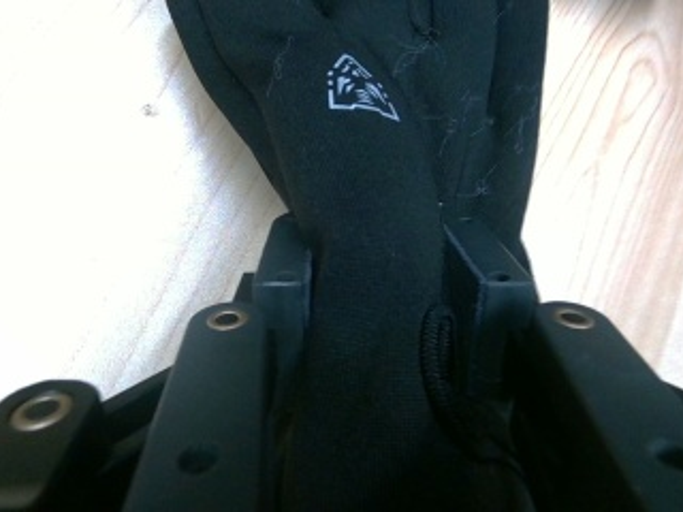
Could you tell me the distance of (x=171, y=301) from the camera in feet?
0.349

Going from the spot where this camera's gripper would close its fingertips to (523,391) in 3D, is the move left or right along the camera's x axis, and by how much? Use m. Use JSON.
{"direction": "right", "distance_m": 0.020}

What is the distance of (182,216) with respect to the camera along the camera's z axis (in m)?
0.113

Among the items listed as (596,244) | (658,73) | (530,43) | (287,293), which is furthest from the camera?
(658,73)

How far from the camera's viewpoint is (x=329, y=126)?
88mm

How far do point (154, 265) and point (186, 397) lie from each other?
5.7cm

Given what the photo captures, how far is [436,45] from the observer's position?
9.9cm

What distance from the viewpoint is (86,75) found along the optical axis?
0.118m

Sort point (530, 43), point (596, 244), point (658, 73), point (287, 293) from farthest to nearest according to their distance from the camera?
point (658, 73)
point (596, 244)
point (530, 43)
point (287, 293)

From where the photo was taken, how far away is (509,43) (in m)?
0.104

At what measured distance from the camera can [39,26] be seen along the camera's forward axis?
12.0cm

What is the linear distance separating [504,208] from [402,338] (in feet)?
0.152

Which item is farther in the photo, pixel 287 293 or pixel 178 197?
pixel 178 197

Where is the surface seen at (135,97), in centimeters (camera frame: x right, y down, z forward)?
(-5.4, -4.1, 11.9)

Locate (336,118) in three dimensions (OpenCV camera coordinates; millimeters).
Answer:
(-1, -26, 88)

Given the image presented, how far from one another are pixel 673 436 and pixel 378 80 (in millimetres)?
75

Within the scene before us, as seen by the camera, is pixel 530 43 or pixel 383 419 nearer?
pixel 383 419

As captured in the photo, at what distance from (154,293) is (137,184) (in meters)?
0.028

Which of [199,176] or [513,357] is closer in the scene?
[513,357]

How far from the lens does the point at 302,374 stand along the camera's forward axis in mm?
81

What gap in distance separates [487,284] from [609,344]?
0.064 ft

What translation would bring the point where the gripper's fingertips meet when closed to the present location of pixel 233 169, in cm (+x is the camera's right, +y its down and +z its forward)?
(-3.8, -2.9, 0.7)

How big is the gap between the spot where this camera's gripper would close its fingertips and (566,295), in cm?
5.5

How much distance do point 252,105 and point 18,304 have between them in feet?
0.220

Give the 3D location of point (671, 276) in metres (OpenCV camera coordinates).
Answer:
(0.100, 0.006, 0.139)

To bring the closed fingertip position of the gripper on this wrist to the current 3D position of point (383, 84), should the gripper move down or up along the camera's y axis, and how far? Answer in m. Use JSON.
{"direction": "up", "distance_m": 0.041}

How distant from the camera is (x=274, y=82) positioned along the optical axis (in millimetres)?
93
